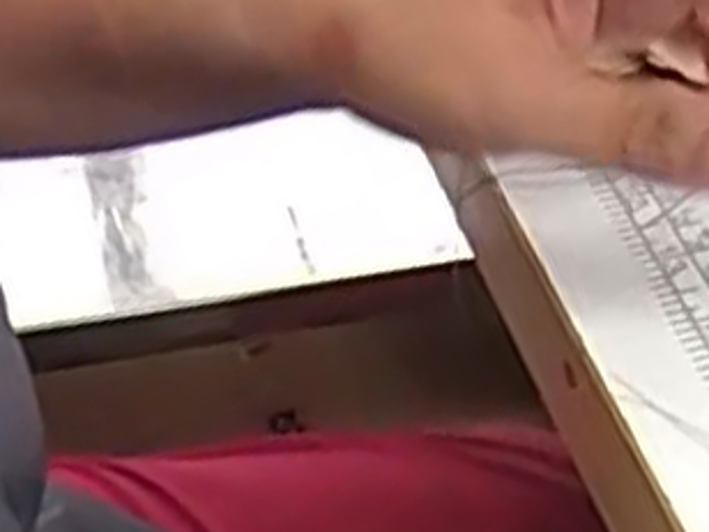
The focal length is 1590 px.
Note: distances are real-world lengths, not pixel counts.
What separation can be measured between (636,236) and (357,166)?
399 millimetres

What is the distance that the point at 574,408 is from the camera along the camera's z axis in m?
0.371

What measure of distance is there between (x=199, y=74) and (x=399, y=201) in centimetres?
39.4

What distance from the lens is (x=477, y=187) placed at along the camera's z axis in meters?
0.412

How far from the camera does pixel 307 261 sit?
783 millimetres

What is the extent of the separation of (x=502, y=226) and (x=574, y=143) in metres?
0.078

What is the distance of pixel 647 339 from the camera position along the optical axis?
0.363 m

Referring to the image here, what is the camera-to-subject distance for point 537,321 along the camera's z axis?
38.6 cm

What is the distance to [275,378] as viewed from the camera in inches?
41.62

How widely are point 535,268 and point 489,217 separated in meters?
0.028

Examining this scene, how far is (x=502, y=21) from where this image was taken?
324mm

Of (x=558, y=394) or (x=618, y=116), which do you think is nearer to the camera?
(x=618, y=116)

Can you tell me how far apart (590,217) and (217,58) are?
0.099m

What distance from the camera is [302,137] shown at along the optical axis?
797mm

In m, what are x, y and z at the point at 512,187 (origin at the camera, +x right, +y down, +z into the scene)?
(0.040, -0.020, 0.400)

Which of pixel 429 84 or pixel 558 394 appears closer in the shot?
pixel 429 84

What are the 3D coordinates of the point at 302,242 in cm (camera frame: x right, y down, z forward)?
(-2.5, -1.1, 78.7)

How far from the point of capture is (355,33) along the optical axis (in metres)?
0.338

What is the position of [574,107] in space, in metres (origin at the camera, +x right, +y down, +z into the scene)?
(0.045, -0.032, 0.322)
